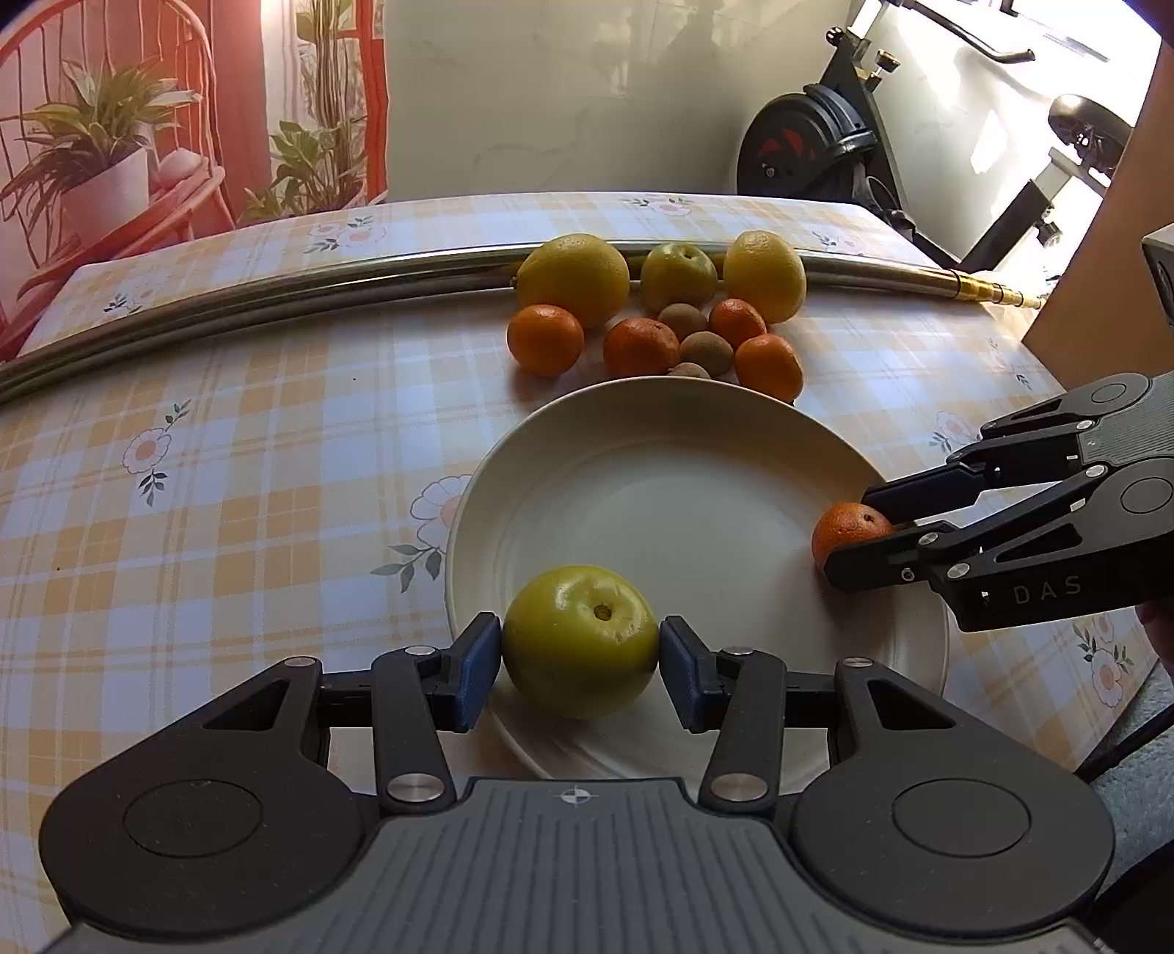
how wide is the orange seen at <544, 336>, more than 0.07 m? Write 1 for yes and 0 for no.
0
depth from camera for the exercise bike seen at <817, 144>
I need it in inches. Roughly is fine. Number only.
39
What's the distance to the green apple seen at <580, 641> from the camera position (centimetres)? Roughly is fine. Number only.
14
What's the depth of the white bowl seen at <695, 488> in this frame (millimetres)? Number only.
239
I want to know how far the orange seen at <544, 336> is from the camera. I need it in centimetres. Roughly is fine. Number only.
26
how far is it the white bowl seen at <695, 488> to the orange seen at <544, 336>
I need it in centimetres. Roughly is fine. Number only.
10
